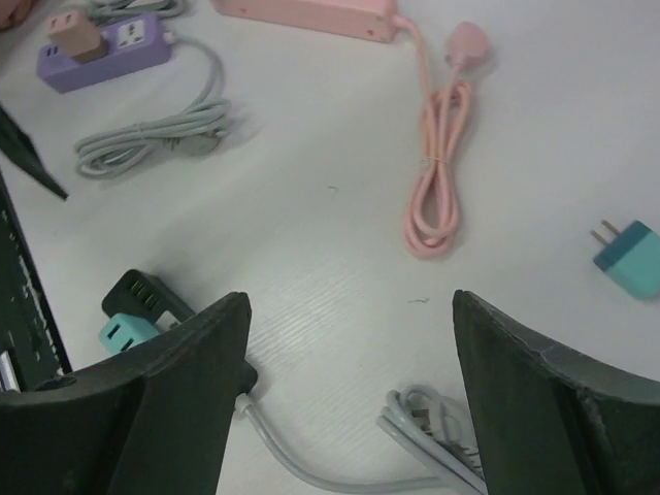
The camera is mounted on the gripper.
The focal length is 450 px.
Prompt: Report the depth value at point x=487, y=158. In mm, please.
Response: 397 mm

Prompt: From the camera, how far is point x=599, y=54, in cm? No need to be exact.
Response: 40 cm

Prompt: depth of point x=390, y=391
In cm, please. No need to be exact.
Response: 34 cm

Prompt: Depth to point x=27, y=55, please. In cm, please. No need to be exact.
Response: 61 cm

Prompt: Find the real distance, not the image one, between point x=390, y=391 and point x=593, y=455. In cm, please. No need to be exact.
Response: 29 cm

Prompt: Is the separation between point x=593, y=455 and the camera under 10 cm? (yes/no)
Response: yes

